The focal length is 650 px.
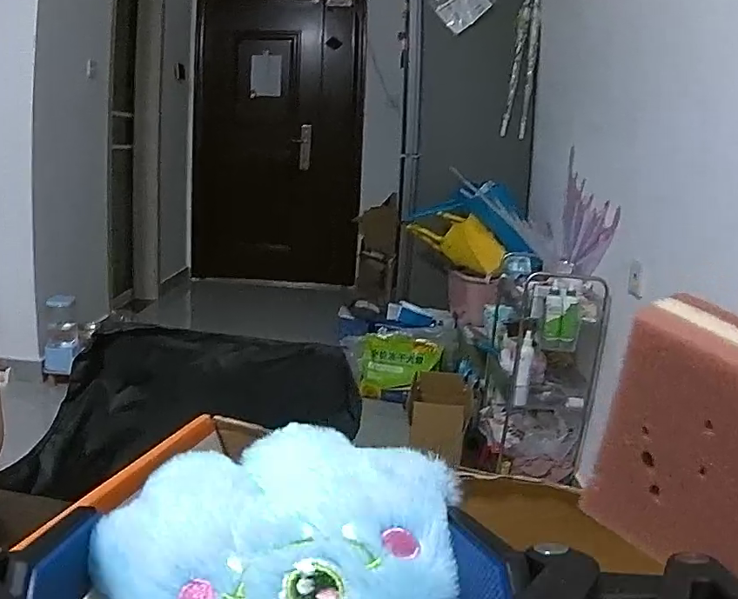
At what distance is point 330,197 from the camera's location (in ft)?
14.916

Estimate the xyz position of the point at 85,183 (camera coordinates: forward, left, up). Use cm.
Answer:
(281.1, 130.2, 56.9)

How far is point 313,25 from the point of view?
13.999 feet

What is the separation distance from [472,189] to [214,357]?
193.5 cm

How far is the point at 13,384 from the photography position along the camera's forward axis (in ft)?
7.848

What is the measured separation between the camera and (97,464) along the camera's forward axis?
965 mm

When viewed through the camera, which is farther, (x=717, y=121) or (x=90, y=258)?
(x=90, y=258)

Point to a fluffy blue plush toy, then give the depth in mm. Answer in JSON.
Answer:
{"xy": [278, 566], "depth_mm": 112}

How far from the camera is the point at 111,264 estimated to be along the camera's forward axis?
331.8cm

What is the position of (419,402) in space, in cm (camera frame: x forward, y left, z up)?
(192.8, -15.2, -30.6)

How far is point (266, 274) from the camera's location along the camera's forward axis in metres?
4.677

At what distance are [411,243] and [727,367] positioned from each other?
2612 mm

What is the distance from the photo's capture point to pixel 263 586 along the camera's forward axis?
110mm

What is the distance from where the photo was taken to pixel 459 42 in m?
2.626

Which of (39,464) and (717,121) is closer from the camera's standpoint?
(39,464)

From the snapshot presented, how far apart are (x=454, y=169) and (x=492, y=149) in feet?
0.619

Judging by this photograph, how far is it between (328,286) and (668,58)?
347.6 centimetres

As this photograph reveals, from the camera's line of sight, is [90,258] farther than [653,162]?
Yes

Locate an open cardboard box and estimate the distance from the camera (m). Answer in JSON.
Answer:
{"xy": [526, 518], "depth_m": 0.288}
